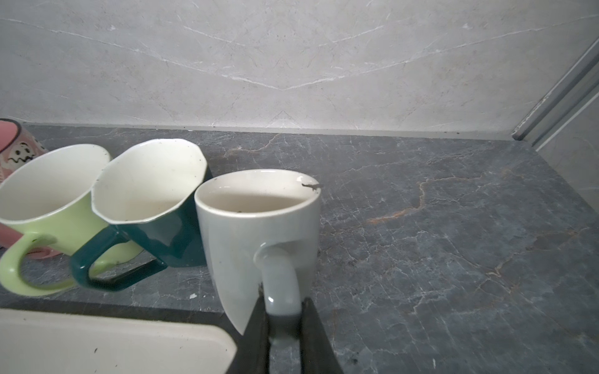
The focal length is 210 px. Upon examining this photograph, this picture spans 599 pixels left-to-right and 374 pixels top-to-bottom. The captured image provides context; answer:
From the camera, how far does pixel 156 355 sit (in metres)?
0.183

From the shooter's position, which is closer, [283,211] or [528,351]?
[283,211]

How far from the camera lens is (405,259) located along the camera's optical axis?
237mm

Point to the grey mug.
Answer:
[256,233]

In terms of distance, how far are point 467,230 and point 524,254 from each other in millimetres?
57

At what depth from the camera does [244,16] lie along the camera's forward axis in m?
0.289

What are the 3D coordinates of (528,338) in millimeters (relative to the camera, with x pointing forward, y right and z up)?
(192, 219, -129)

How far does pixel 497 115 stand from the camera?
360mm

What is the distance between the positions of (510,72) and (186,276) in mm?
515

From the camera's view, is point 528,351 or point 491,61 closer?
point 528,351

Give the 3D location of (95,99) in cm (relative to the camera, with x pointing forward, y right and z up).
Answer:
(39.4, -36.2, 15.5)

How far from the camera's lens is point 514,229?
25.9 centimetres

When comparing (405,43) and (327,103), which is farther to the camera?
(327,103)

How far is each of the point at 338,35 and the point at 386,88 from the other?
0.364 feet

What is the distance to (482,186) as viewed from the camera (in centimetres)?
30.1

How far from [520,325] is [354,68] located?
34.0cm

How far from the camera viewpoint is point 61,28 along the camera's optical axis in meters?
0.318

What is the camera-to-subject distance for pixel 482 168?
0.323m
